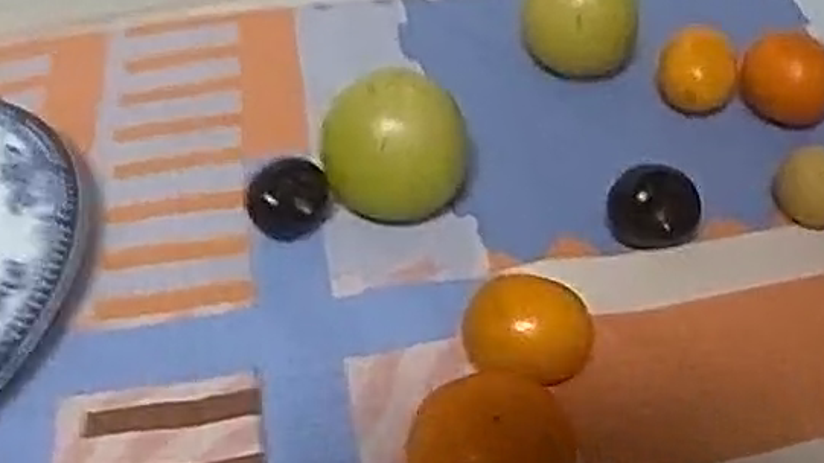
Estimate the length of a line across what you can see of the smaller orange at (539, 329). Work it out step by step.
True size ≈ 3.6 cm
Edges: (465, 313), (593, 342)
Size in the image = √((593 − 465)² + (342 − 313)²) = 131 px
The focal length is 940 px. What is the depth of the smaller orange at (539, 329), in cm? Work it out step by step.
Depth = focal length × true size / size in the image = 940 × 3.6 / 131 = 25.8 cm
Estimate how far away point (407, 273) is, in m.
0.299
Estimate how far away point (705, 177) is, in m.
0.334
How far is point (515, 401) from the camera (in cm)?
21.9
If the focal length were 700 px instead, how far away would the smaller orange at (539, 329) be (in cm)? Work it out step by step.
Depth = focal length × true size / size in the image = 700 × 3.6 / 131 = 19.2 cm
